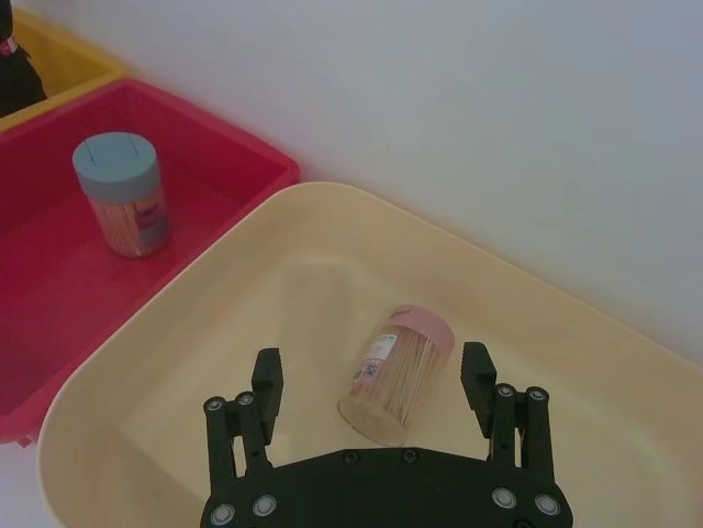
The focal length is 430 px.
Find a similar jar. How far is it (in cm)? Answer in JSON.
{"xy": [398, 369], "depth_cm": 26.3}
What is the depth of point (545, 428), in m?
0.135
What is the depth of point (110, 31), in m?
0.361
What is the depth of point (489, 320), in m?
0.322
